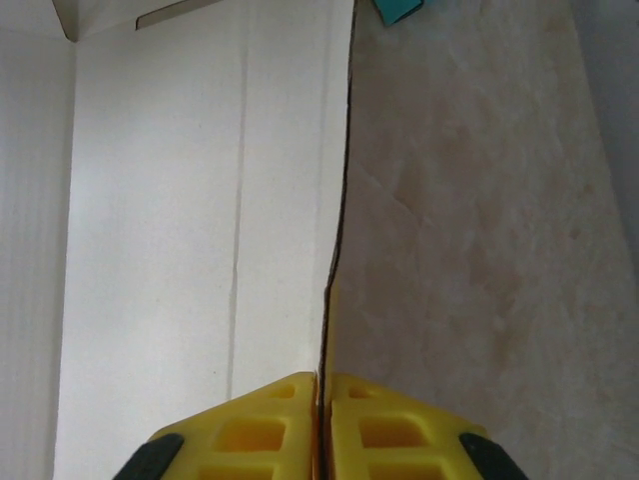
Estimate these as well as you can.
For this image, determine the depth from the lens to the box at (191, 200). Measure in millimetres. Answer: 196 millimetres
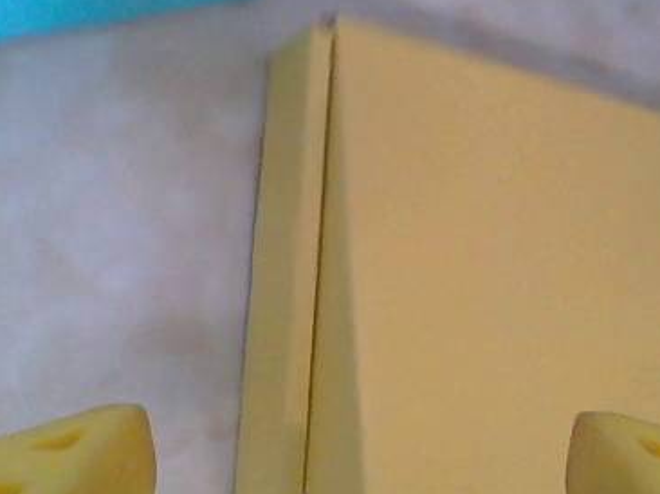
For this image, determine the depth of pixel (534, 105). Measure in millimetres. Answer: 211 millimetres
